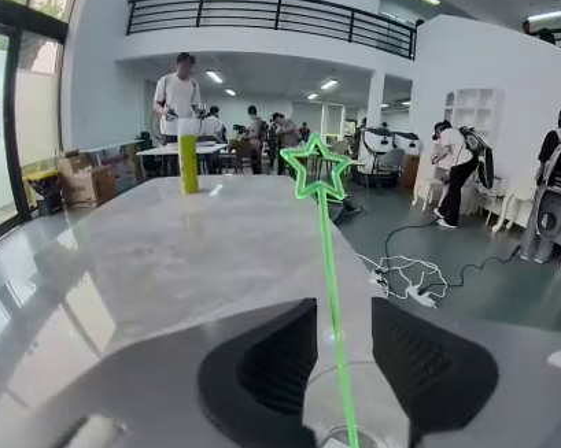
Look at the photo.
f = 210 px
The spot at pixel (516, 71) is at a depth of 3.5 ft.
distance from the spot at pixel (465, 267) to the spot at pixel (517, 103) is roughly 8.0 ft
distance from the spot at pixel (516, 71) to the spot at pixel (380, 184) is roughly 9.3 ft
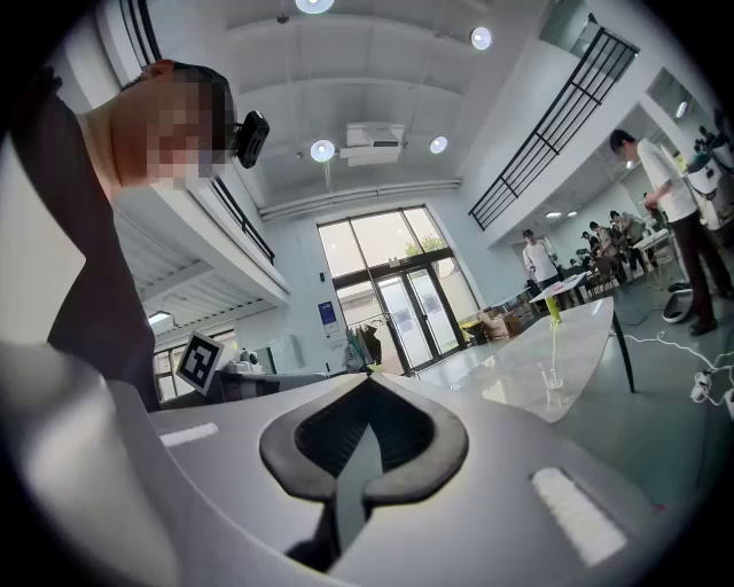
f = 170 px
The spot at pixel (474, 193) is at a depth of 15.0 ft.
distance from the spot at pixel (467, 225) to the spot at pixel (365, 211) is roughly 10.4 ft
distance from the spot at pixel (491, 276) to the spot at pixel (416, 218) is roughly 9.2 ft
